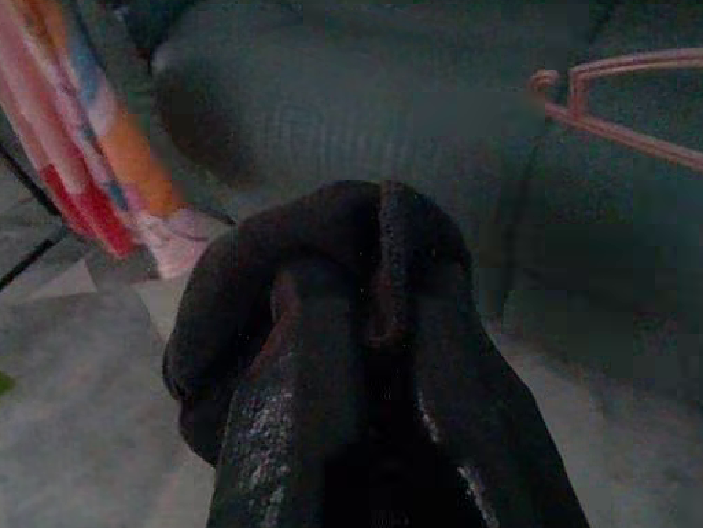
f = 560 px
> From where this photo was taken, how far away is the point at (x=346, y=307)? Reply in plain English.
It's about 7.6 centimetres away.
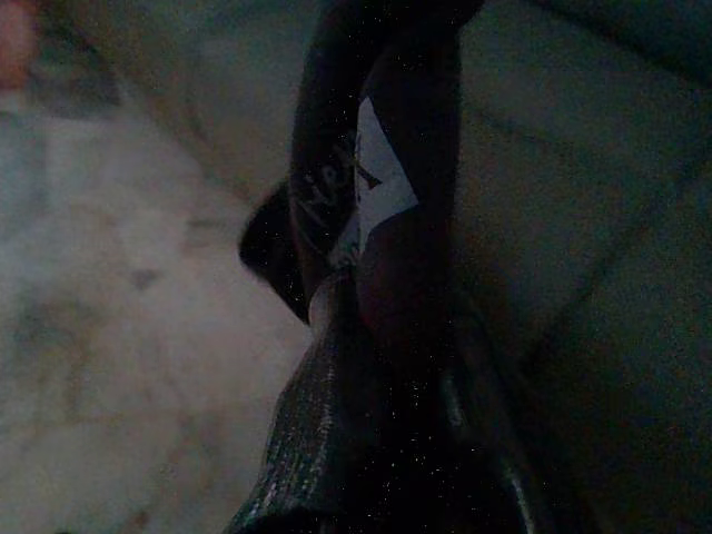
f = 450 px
> From where this photo was taken, how far away is the point at (x=70, y=203)? Reply in plain English.
It's about 90.3 centimetres away.
